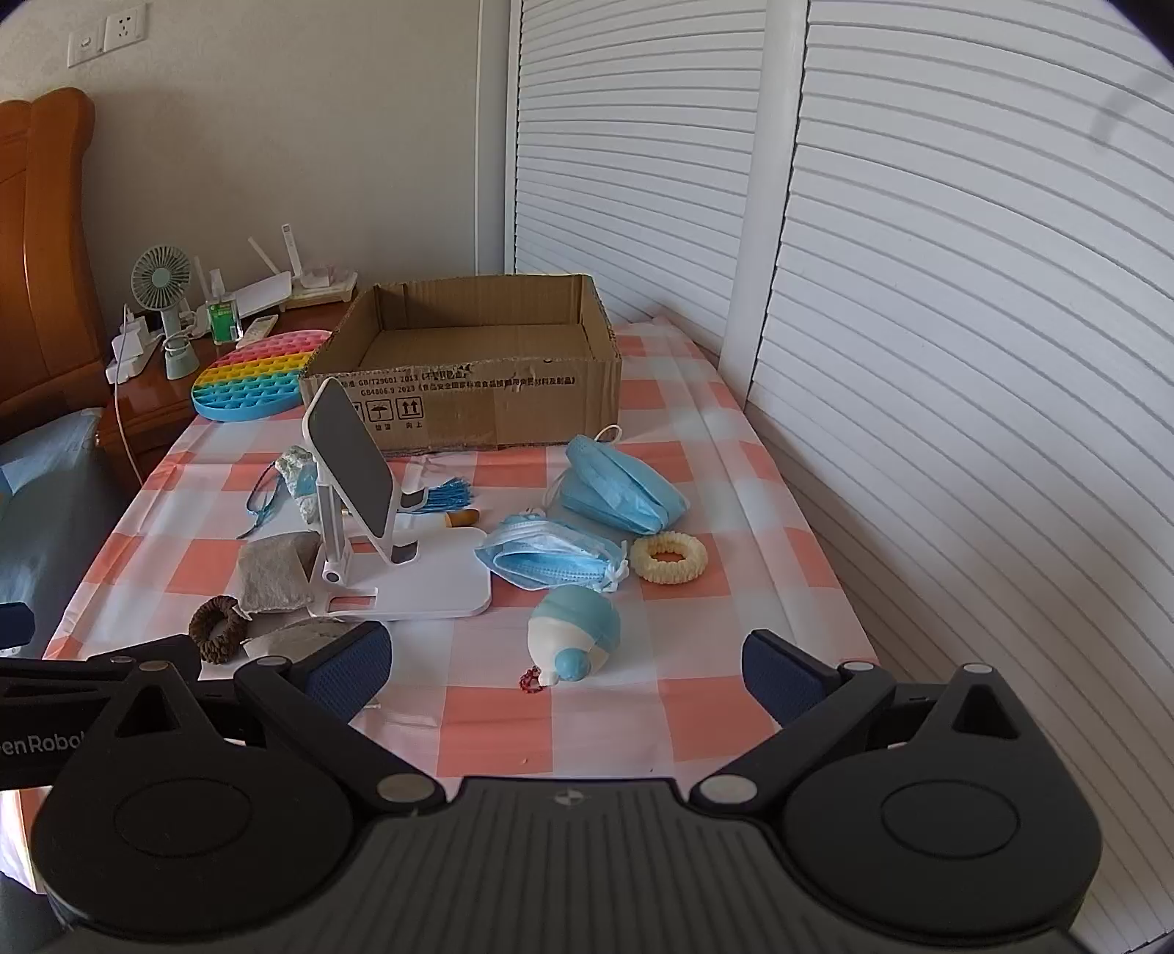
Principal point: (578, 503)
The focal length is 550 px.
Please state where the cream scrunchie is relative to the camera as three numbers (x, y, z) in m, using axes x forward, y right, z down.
(0.324, 0.055, 0.041)
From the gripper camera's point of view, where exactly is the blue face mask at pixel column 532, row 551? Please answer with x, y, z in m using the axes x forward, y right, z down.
(0.317, -0.020, 0.028)
